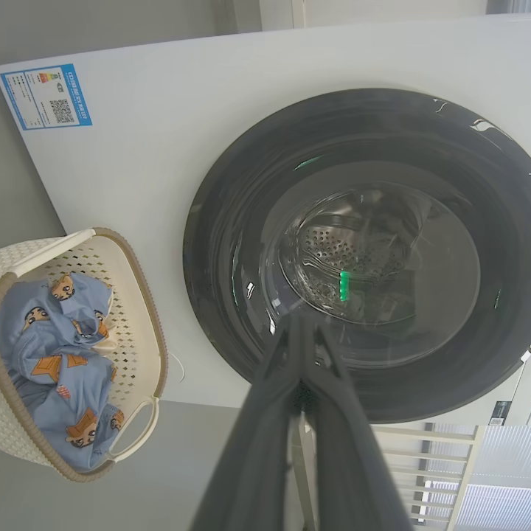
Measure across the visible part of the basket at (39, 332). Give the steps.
Actual span ≈ 29.7 cm
Edge pixels: (4, 247), (99, 476)
Span in pixels = √((99 - 4)² + (476 - 247)²) = 248 px
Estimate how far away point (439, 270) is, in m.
0.493
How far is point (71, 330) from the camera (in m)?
0.442
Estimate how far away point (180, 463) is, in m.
0.888
